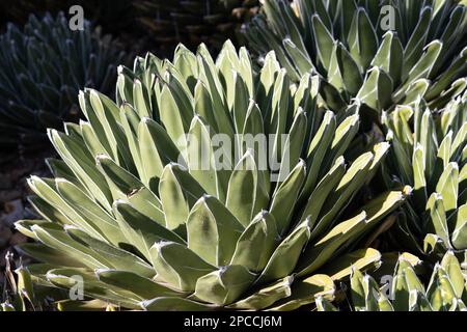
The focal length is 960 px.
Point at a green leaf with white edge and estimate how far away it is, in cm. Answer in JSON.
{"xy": [92, 286], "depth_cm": 118.1}
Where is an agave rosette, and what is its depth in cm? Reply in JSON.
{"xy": [197, 210], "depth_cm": 109.5}
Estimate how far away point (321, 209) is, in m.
1.209
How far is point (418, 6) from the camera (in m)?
1.439
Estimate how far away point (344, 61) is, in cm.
138.6
